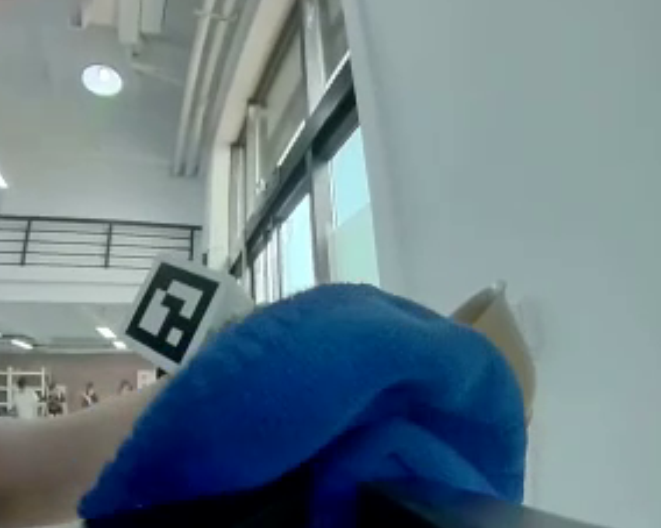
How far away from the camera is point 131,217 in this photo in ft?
15.530

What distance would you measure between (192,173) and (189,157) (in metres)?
0.273

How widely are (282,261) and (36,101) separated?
457.4 centimetres

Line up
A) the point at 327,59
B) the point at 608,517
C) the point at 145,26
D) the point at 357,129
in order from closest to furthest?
the point at 608,517 → the point at 357,129 → the point at 327,59 → the point at 145,26

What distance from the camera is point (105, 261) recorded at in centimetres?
446.3

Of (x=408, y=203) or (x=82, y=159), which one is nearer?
(x=408, y=203)

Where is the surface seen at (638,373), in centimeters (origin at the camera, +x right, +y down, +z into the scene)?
(41.7, 13.8, 36.4)

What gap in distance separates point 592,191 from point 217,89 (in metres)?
4.703

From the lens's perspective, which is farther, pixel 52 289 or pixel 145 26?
pixel 52 289

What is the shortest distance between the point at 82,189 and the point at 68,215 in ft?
1.370

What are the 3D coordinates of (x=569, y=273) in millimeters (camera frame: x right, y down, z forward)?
(371, 8, 483)

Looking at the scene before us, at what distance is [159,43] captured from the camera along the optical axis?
3821 millimetres

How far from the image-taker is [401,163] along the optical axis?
35.08 inches

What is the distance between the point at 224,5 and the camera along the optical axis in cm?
313.1

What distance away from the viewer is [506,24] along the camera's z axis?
59.6 cm

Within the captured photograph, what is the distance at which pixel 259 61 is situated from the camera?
143.08 inches

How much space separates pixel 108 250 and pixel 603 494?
547.3 centimetres

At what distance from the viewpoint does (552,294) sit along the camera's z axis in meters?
0.505

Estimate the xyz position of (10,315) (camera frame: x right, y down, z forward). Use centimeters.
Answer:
(-463.7, 63.0, 398.4)

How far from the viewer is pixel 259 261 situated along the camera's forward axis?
321.1cm

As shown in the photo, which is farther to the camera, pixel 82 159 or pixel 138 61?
pixel 82 159

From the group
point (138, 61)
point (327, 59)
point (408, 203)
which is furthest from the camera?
point (138, 61)

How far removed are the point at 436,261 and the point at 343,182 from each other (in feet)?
4.217
